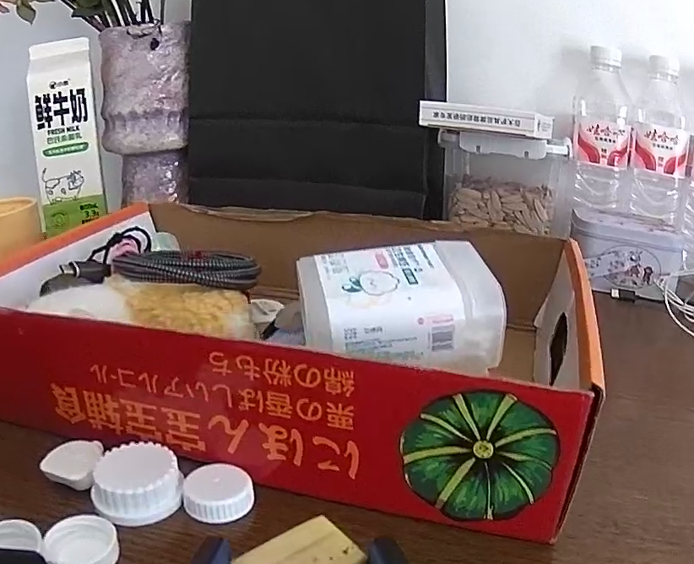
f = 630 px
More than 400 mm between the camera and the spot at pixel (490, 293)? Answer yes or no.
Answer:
No.
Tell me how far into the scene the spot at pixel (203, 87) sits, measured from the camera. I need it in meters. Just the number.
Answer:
0.626
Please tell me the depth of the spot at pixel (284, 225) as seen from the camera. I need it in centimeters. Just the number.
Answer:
45.8
